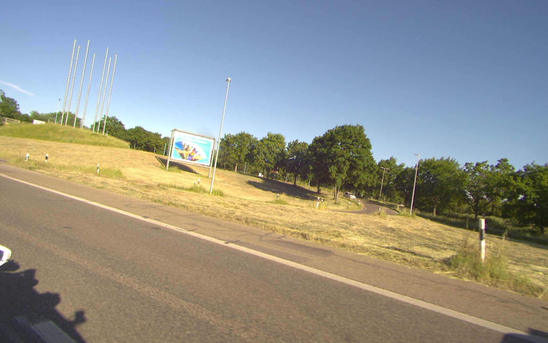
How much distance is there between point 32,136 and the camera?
52.0 meters

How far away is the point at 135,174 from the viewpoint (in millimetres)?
41391

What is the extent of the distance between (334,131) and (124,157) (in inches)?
1522

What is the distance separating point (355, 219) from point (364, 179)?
80.2 ft

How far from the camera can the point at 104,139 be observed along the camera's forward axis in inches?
2405

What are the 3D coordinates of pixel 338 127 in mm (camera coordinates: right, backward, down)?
(11546, -51106, -8980)

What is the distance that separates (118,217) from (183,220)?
5.55ft

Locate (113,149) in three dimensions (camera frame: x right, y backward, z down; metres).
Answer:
(-32.07, -55.72, -5.64)

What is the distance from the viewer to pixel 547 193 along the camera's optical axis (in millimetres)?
39890

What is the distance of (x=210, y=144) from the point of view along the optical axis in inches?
2248

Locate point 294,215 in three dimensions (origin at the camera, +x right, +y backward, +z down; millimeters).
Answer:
(1322, -18762, 2309)

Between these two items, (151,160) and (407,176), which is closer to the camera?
(151,160)

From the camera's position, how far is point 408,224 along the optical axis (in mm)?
28195

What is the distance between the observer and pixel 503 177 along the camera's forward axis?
44169 millimetres

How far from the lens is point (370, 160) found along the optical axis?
155 feet

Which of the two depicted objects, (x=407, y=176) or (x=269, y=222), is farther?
(x=407, y=176)

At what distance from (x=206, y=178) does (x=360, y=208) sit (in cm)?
3015

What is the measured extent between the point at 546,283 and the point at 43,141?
6267 cm

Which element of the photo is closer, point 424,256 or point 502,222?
point 424,256

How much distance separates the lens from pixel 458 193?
5107 centimetres

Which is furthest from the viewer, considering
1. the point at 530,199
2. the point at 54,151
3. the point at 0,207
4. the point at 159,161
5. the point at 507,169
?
the point at 159,161

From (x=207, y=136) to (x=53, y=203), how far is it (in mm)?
49999

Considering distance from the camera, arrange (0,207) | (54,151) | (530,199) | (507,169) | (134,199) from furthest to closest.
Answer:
(507,169) → (54,151) → (530,199) → (134,199) → (0,207)
